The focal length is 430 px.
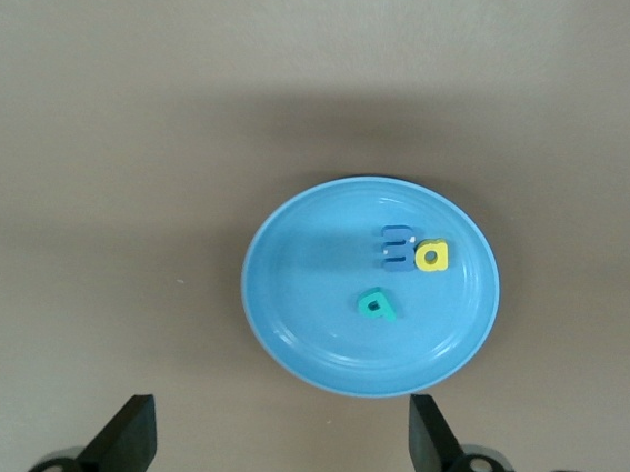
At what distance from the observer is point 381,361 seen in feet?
1.222

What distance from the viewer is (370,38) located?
11.20 inches

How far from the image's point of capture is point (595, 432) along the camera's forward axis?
392mm

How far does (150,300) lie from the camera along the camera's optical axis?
0.387 meters

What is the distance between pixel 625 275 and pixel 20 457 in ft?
2.126

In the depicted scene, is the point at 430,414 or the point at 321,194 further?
the point at 321,194

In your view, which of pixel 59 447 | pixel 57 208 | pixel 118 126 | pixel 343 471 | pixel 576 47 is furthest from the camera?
pixel 59 447

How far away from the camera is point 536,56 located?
27.9 centimetres

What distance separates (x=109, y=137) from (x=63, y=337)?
21.4 centimetres

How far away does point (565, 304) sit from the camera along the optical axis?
13.62 inches

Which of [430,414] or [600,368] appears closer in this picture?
[430,414]

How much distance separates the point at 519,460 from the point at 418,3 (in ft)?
1.359

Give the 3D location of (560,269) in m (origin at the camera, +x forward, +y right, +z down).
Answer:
(0.334, 0.191, 0.026)

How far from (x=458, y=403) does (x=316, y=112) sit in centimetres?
29.1

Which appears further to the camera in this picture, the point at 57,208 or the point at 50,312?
the point at 50,312

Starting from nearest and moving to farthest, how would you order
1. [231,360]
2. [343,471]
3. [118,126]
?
[118,126] → [231,360] → [343,471]

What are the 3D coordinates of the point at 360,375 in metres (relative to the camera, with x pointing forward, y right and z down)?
(0.374, 0.040, 0.122)

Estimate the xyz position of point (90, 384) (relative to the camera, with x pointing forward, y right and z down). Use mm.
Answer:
(437, -232, 154)

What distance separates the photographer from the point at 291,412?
422 millimetres

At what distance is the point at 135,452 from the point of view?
0.429 ft

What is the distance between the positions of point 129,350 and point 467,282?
31.7cm

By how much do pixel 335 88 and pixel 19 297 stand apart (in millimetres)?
351

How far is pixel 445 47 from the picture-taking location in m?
0.282
